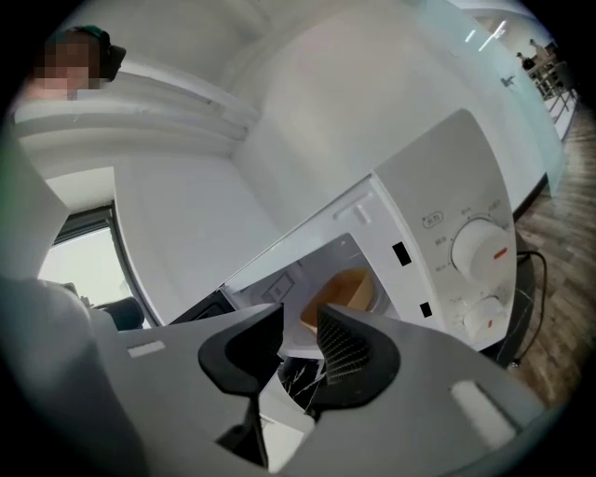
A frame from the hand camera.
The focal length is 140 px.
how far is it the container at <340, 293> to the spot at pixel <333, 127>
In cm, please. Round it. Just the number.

106

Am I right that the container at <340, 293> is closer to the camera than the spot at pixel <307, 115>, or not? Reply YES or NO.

YES

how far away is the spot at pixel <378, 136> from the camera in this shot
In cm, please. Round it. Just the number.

75

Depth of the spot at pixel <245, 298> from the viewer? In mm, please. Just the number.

286

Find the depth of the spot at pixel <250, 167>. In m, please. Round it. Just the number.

1.20

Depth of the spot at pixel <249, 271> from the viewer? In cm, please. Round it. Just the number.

22

